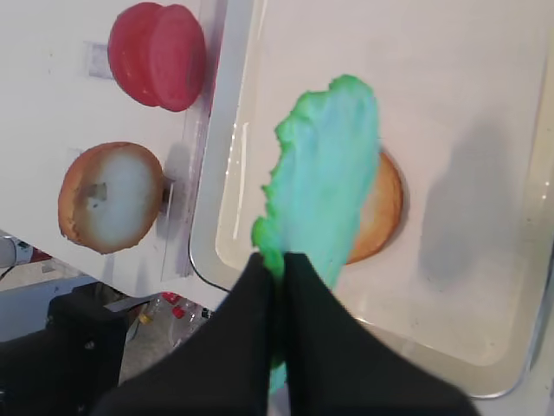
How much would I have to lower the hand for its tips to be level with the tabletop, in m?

The drop is 0.195 m.

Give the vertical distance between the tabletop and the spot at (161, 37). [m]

Its height is 0.067 m.

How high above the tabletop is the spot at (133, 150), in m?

It's 0.050 m up.

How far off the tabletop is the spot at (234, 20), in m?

Its height is 0.016 m.

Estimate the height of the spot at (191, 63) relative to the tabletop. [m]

It's 0.030 m up.

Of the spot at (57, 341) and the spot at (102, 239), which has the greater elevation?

The spot at (102, 239) is higher.

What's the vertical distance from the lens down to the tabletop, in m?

It's 0.300 m up.

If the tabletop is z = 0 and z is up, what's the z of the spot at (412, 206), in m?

Its height is 0.000 m.

